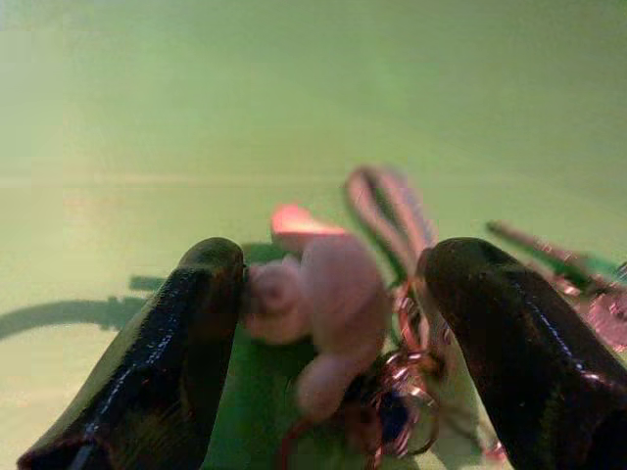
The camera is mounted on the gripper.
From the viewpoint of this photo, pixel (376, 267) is 10.6 centimeters away.
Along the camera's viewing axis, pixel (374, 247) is 11.6 centimeters out.
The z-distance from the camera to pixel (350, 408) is 9.3 centimeters.
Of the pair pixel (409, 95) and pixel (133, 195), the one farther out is pixel (409, 95).
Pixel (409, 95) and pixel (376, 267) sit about 8.2 centimeters from each other.
